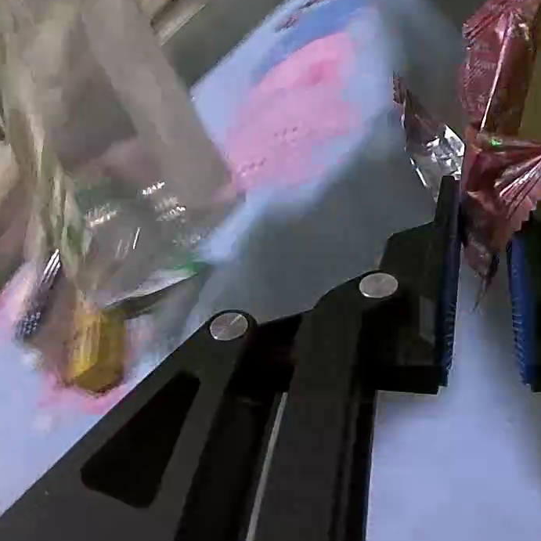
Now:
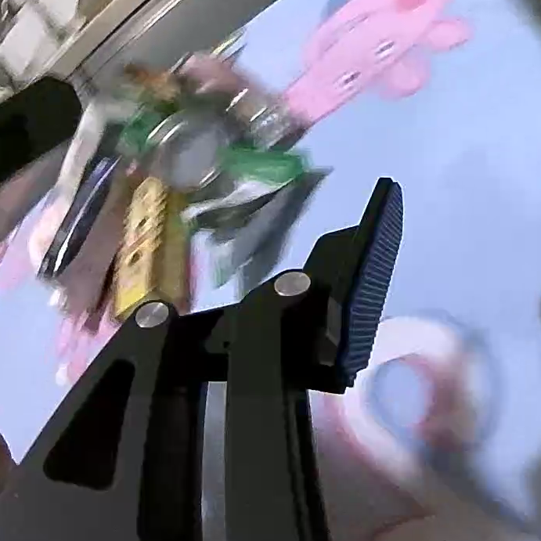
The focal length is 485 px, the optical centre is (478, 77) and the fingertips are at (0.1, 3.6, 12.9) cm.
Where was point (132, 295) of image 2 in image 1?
[80, 366]
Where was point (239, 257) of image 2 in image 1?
[158, 336]
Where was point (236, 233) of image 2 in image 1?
[155, 317]
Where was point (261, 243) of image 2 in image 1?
[173, 327]
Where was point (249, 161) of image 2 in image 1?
[161, 252]
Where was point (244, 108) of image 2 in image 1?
[160, 198]
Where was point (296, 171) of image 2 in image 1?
[197, 262]
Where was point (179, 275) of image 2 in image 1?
[116, 349]
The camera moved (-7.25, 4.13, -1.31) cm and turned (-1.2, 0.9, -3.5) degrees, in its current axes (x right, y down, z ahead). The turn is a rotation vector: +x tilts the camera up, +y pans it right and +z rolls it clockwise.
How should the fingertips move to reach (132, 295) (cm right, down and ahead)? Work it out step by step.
Match in image 1: (80, 366)
Lens distortion: too large to triangulate
Estimated depth ~ 20.7 cm
Right of the camera ~ -20.2 cm
Down from the camera ~ 12.7 cm
Offset = (right, down, depth) - fingertips = (-20.2, 12.7, 20.7) - (0.1, 3.6, 12.9) = (-20.3, 9.1, 7.8) cm
Would closing now pinch that exact spot? no
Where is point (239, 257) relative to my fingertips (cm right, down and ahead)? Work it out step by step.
Match in image 1: (158, 336)
Lens distortion: too large to triangulate
Estimated depth ~ 21.3 cm
Right of the camera ~ -12.2 cm
Down from the camera ~ 9.2 cm
Offset = (right, down, depth) - fingertips = (-12.2, 9.2, 21.3) - (0.1, 3.6, 12.9) = (-12.3, 5.6, 8.4) cm
Would closing now pinch that exact spot? no
